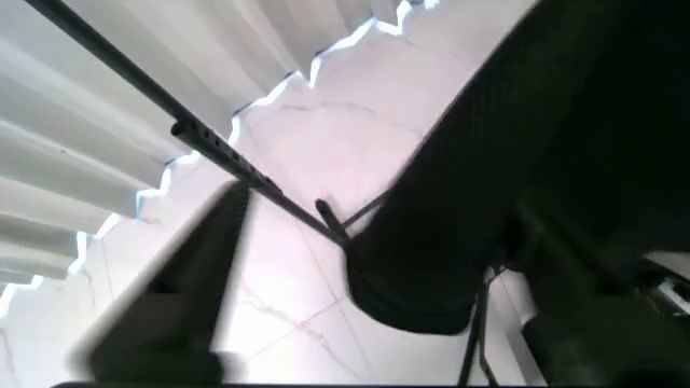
Does the surface at <56, 277> lie beyond 2 m of the camera? Yes or no? no
For this image, determine the depth of the surface at <329, 281>. roughly 1.09 m
Range to the surface at <274, 80>? roughly 1.41 m
How far away from the viewer does the surface at <24, 351> sit? roughly 1.35 m
Estimate the camera's range to the surface at <385, 58>. roughly 1.33 m
Less than 0.77 m between the lens and the surface at <55, 300>? Yes or no? no
